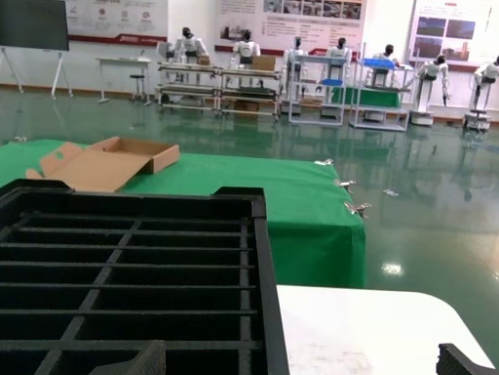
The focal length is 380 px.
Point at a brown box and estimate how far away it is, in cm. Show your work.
Pixel: (160, 153)
Opposite edges: (88, 148), (177, 161)
Apparent span = √((177 - 88)² + (161 - 148)²) = 90 px
Real span ≈ 28.8 cm
Depth = focal length · real span / apparent span = 380 · 28.8 / 90 = 121.6 cm
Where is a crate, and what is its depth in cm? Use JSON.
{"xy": [77, 277], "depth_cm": 38.4}
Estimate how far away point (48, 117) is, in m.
5.167
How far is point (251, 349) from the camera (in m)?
0.287
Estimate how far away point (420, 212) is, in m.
3.070
